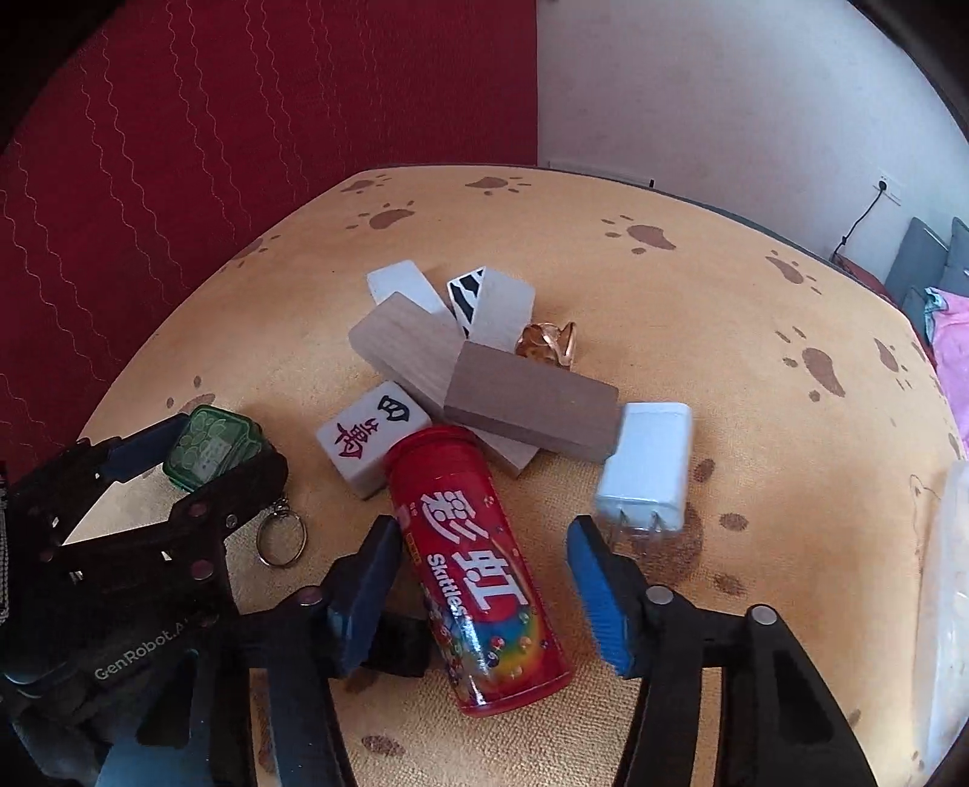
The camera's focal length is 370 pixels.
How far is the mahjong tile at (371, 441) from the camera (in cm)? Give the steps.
Actual size ≈ 3.8 cm
Opposite edges: (336, 468), (419, 406)
Apparent size = √((419 - 336)² + (468 - 406)²) = 104 px
Depth = focal length · actual size / apparent size = 370 · 3.8 / 104 = 13.5 cm
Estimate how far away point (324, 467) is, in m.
0.147
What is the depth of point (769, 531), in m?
0.119
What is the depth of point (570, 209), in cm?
27.5
